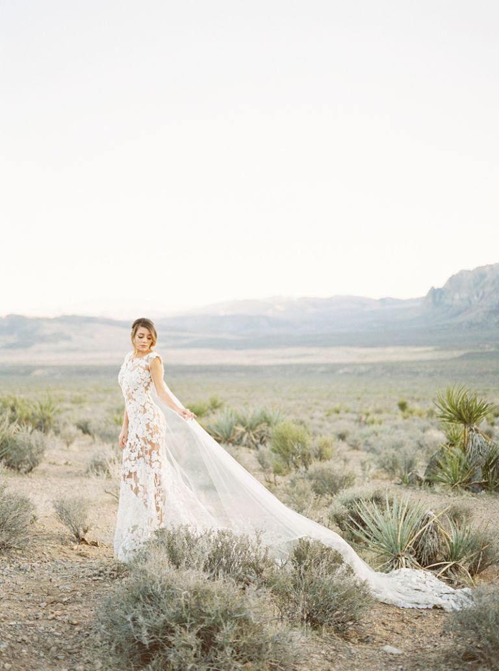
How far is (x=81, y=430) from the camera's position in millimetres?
16266

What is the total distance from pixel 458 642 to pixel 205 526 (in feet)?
7.19

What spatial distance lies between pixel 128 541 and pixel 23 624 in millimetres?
1319

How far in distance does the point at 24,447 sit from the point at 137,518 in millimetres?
5687

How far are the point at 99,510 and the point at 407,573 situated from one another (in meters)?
4.15

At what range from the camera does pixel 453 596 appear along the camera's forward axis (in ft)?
15.3

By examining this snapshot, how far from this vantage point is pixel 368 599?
4.25 metres

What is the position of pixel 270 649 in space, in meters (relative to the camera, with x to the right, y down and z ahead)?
(0.11, 1.70, 3.29)

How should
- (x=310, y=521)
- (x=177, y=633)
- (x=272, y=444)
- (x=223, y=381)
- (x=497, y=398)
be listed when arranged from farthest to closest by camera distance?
(x=223, y=381) > (x=497, y=398) > (x=272, y=444) > (x=310, y=521) > (x=177, y=633)

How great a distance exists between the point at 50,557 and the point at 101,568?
2.20 feet

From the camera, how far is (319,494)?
8539 mm

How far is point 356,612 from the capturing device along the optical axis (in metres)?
4.09

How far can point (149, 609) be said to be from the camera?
3.32 metres

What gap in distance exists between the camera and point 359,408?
26172mm

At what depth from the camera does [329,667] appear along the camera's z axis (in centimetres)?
356

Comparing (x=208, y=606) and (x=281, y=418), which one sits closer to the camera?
(x=208, y=606)

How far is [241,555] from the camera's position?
4285 millimetres

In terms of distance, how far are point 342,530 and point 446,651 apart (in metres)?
2.83

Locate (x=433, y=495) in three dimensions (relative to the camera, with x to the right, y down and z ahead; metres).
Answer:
(2.69, 2.34, 8.88)

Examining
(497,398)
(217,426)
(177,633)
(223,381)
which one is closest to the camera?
(177,633)

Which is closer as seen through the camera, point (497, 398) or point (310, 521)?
point (310, 521)

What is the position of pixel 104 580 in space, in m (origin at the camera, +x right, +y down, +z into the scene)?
(-1.14, 1.94, 4.79)

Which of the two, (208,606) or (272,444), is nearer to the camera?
(208,606)
